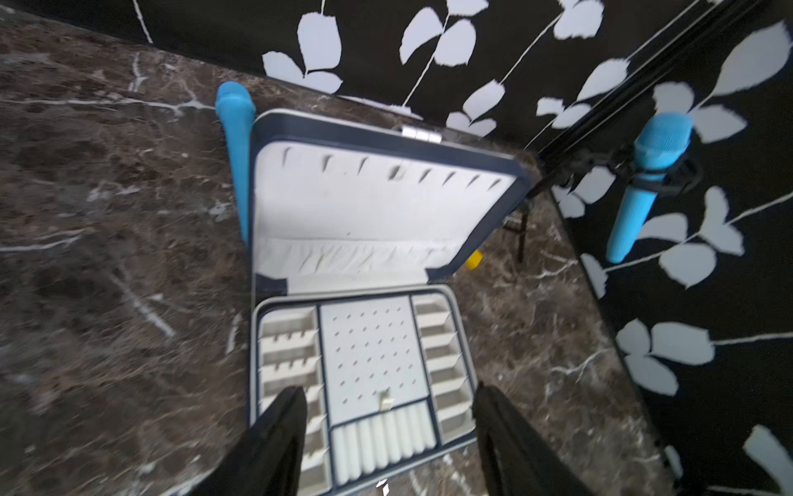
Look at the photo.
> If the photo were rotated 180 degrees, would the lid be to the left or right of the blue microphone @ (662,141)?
Right.
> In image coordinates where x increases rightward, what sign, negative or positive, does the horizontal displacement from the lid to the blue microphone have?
Positive.
